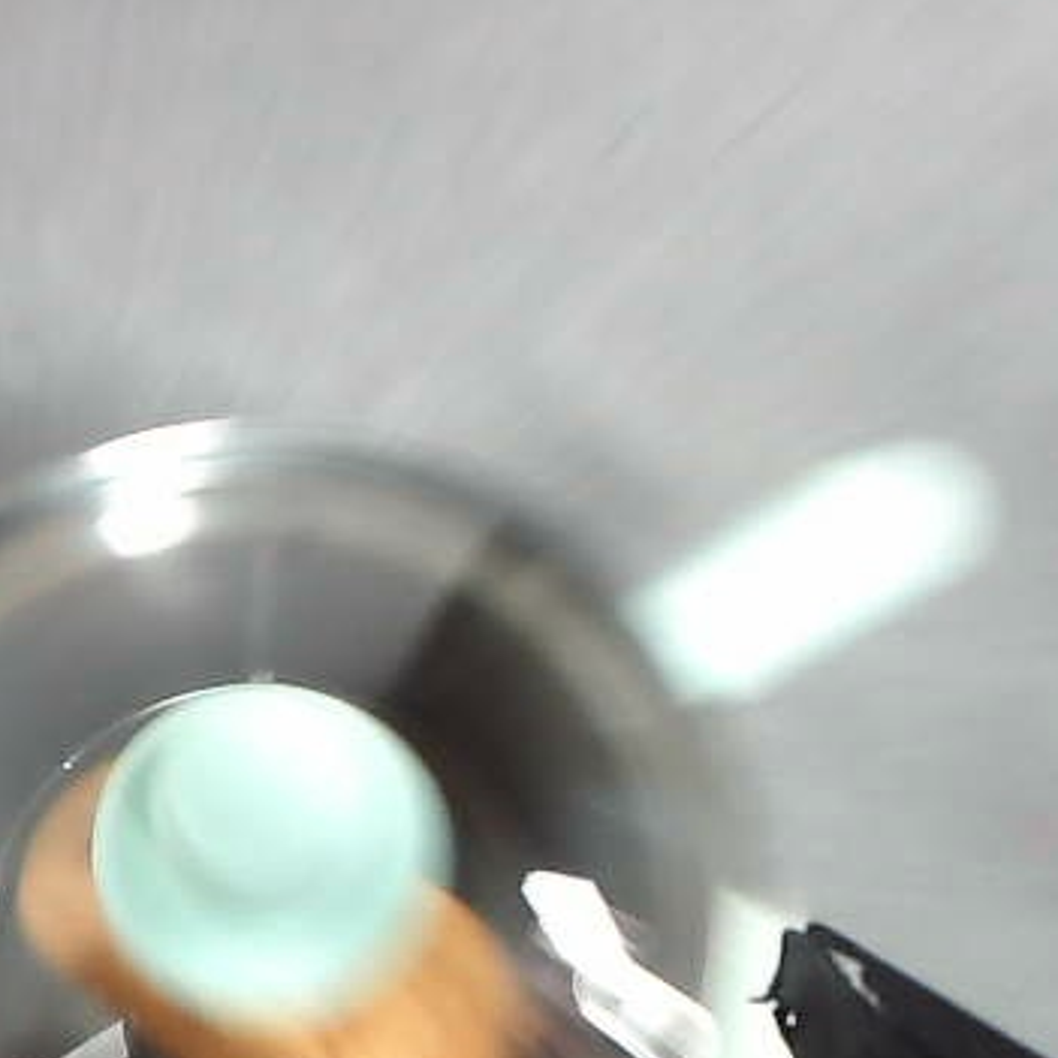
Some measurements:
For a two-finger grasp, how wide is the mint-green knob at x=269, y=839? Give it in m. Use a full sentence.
The real width of the mint-green knob at x=269, y=839 is roughly 0.048 m.

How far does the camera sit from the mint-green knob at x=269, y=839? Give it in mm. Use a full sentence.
In this image, the depth of the mint-green knob at x=269, y=839 is roughly 174 mm.

